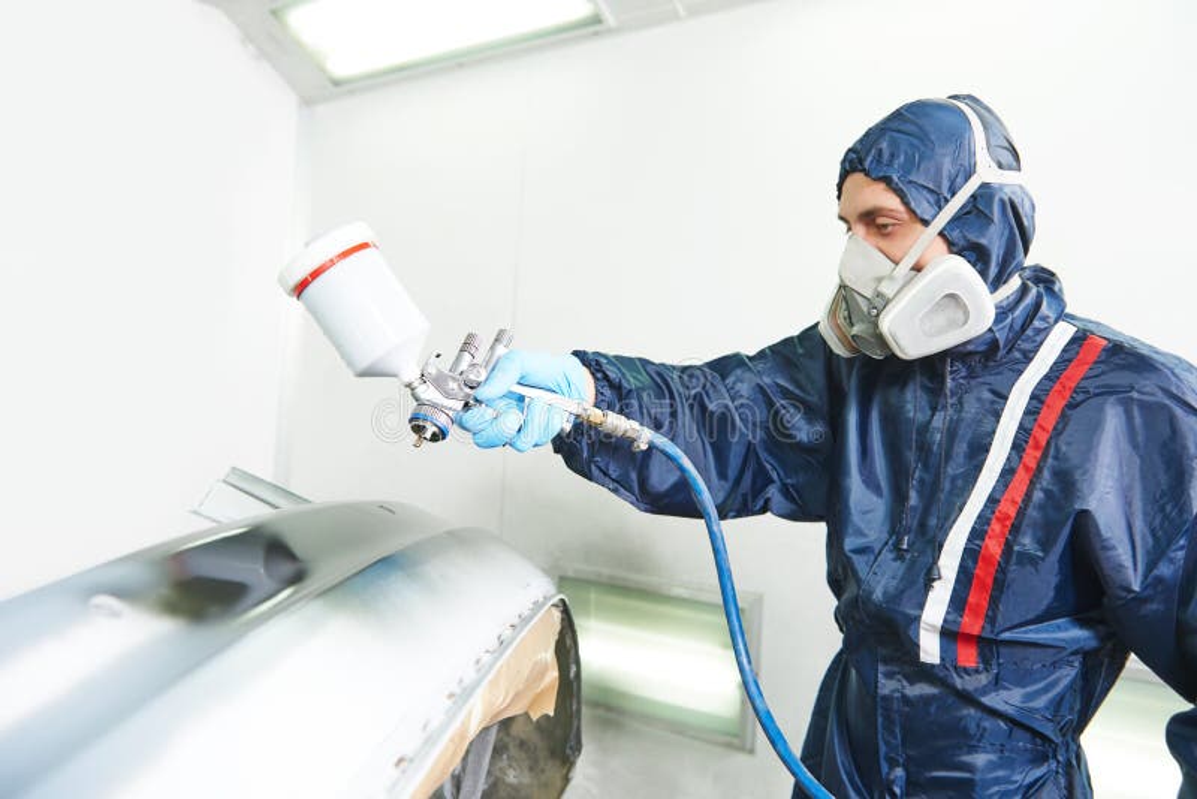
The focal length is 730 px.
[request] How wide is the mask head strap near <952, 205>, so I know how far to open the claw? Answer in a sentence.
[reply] The width of the mask head strap near <952, 205> is 1.3 cm.
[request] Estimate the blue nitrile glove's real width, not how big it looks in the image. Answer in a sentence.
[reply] The estimated width of the blue nitrile glove is 9.0 cm.
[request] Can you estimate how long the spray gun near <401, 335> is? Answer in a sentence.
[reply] At its longest, the spray gun near <401, 335> measures roughly 32.6 cm.
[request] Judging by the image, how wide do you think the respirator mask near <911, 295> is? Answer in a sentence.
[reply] The estimated width of the respirator mask near <911, 295> is 14.7 cm.
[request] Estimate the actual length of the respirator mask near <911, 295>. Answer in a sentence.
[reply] At full length, the respirator mask near <911, 295> measures close to 22.1 cm.
